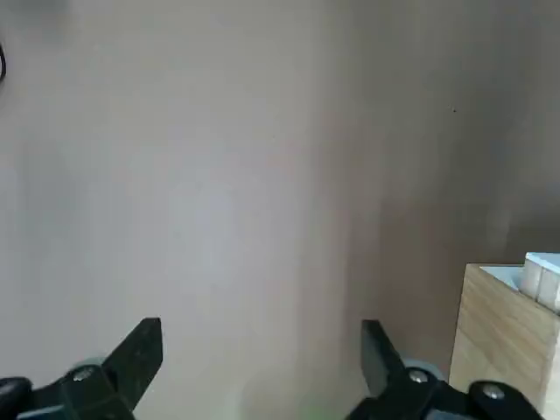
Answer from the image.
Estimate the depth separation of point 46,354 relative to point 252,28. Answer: 119 millimetres.
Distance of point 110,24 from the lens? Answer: 525 millimetres.
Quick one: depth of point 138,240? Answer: 597 millimetres.
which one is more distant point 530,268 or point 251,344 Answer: Point 251,344.
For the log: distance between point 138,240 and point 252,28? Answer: 400 millimetres.
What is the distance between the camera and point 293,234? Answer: 592 millimetres.
